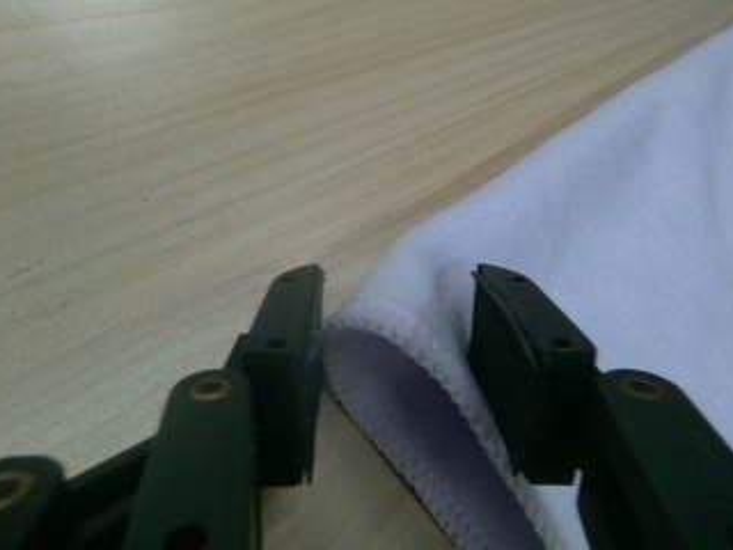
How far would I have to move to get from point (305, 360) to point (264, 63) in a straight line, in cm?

10.5cm

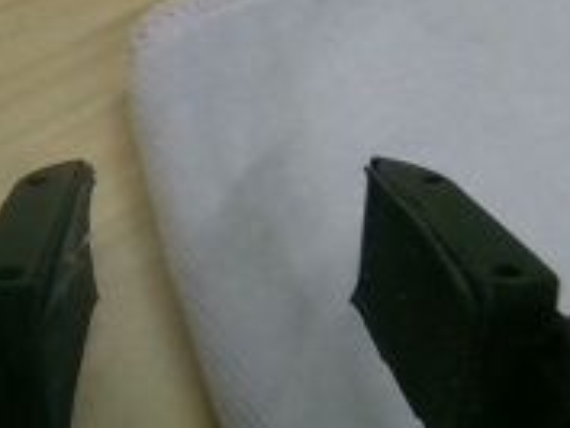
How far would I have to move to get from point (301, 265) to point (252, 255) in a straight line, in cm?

0.8cm

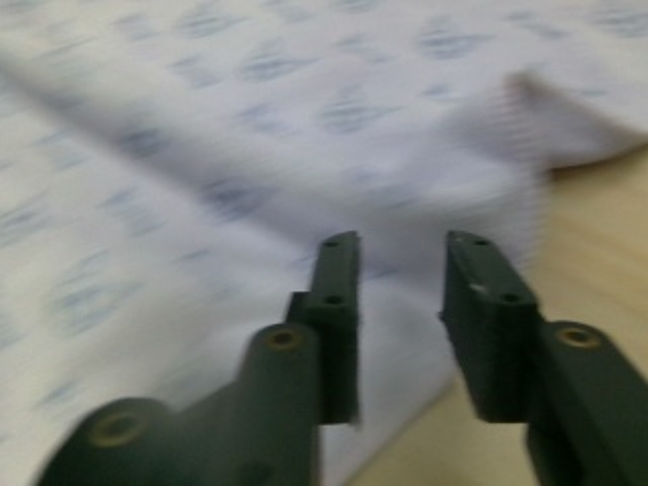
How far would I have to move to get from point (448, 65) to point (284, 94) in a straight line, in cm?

7.2cm

